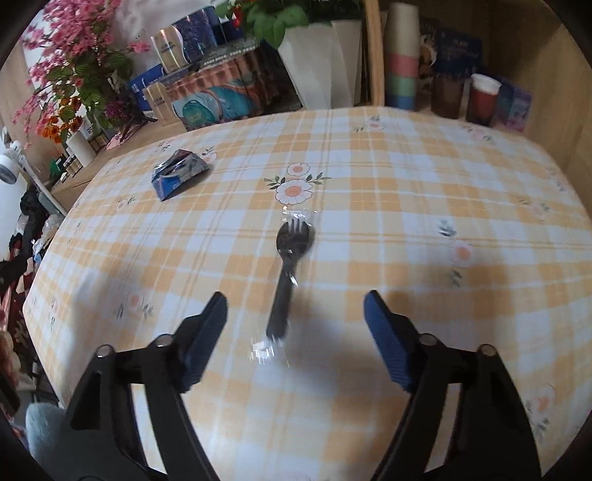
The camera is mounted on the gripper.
### how far away is the can located at <180, 173> from the camera in this shot
I need it in centimeters. No need to be exact. Number only.
27

### Depth to the spot at <396, 114>, please. I need it in centimeters. No need to be exact. Number only.
32

### Work out how far the spot at <185, 213> is from the camera's viewpoint. I need it in centimeters. No need to be exact. Number only.
25

### distance camera the spot at <132, 222>
I need it in centimeters. No need to be exact. Number only.
27

